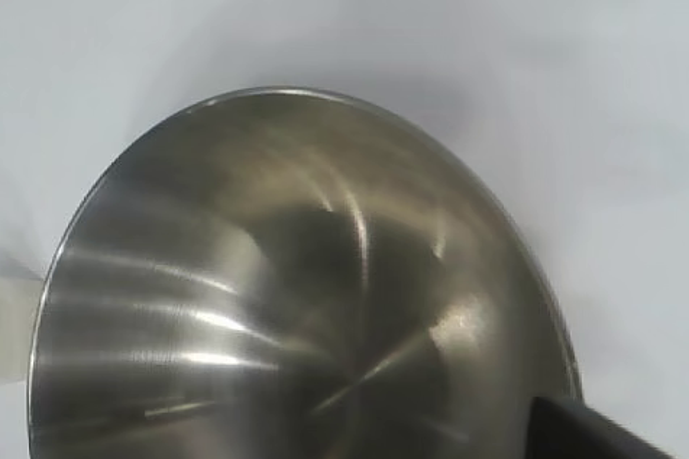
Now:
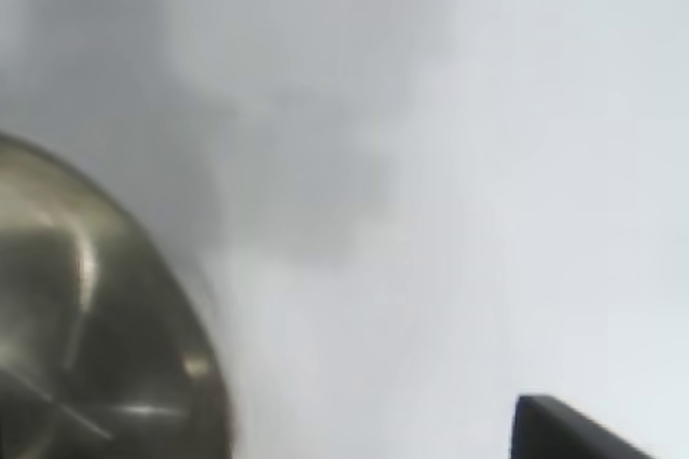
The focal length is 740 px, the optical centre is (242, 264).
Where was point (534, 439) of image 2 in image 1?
on the gripper
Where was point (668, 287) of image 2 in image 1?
out of view
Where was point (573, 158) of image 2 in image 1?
[611, 65]
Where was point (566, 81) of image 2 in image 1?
[589, 3]
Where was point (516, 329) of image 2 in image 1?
[587, 233]
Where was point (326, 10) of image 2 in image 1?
[372, 12]
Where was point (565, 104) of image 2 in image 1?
[592, 22]
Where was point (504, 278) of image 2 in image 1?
[566, 188]
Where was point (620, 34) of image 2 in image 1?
out of view
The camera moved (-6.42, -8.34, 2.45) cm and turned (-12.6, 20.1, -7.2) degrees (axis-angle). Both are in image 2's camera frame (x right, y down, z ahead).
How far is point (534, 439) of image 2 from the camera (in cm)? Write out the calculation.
In image 1: it moves with the camera, so can't triangulate
Estimated depth ~ 11.2 cm
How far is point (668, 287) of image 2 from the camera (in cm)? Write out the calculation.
In image 1: out of view, so can't triangulate
Estimated depth ~ 24.4 cm
